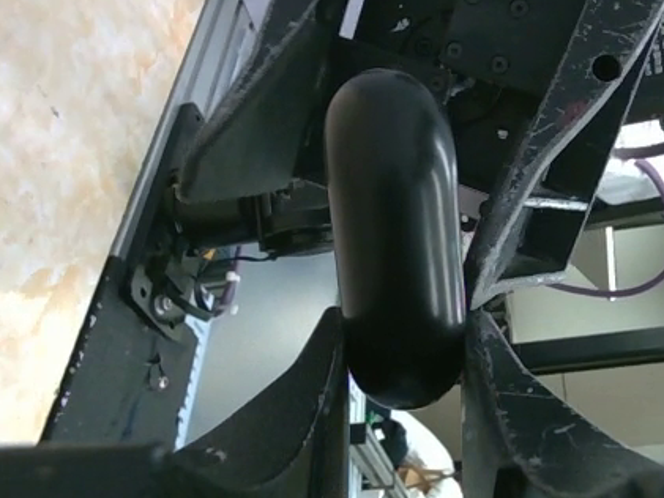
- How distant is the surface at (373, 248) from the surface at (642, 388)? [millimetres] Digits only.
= 4551
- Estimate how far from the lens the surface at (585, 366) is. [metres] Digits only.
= 4.171
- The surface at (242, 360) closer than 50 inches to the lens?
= Yes
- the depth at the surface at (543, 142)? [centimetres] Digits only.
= 16.4
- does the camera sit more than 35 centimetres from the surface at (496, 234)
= No
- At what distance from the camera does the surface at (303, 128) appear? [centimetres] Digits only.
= 20.7
